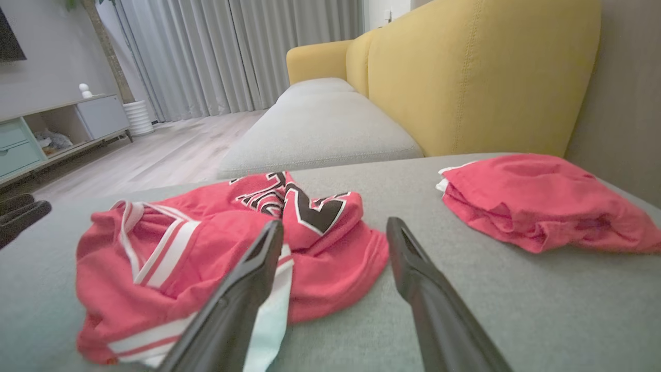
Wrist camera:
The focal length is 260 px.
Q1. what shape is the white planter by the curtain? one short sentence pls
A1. It's round, like a short ribbed cylinder.

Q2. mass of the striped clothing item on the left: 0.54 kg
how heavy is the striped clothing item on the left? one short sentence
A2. It has a mass of 0.54 kg.

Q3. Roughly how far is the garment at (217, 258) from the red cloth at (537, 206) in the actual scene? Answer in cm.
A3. From the garment at (217, 258) to the red cloth at (537, 206) it is 27.1 centimetres.

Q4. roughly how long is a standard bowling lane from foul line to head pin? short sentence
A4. It's about 18.3 metres, or 60 feet.

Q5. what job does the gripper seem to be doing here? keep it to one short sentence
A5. It looks like it's picking up or folding clothes on a sofa.

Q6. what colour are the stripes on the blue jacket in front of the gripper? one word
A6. The jacket is red, not blue, and its stripes are white.

